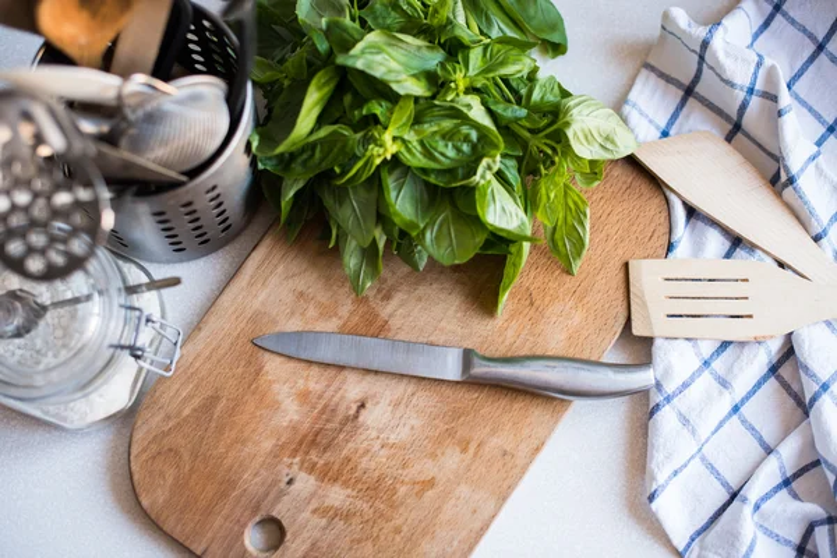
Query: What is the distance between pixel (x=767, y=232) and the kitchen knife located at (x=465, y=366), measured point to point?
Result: 22.9 centimetres.
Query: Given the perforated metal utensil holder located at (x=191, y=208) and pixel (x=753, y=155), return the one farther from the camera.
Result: Pixel (x=753, y=155).
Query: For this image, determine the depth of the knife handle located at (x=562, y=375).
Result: 80.3 centimetres.
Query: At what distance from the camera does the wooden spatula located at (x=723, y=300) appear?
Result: 84.6 centimetres.
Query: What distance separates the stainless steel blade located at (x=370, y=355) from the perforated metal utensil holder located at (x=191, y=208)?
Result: 14.6 centimetres.
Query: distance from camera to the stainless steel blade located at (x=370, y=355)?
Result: 80.8 centimetres.
